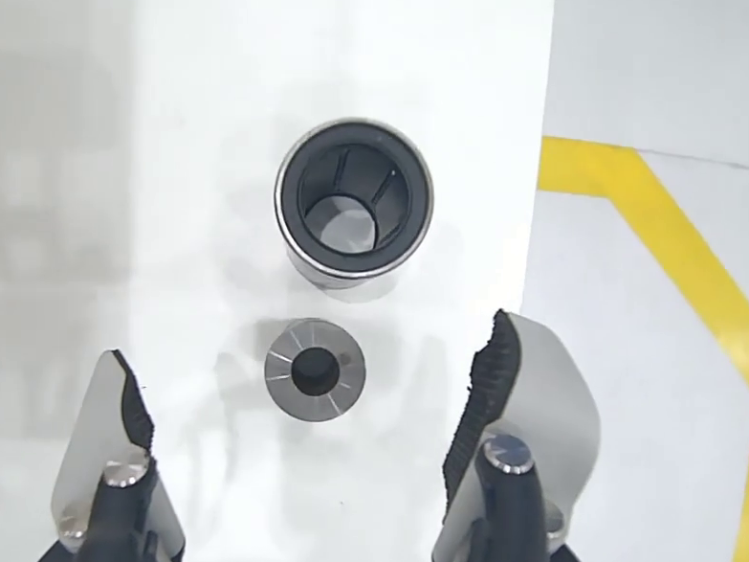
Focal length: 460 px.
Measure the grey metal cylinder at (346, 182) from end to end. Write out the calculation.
Real size ≈ 5.1 cm
Endpoints: (324, 124), (382, 274)
Size in the image = √((382 - 324)² + (274 - 124)²) = 161 px
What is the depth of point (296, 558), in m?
0.225
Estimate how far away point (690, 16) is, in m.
0.784
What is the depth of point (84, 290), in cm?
21.4
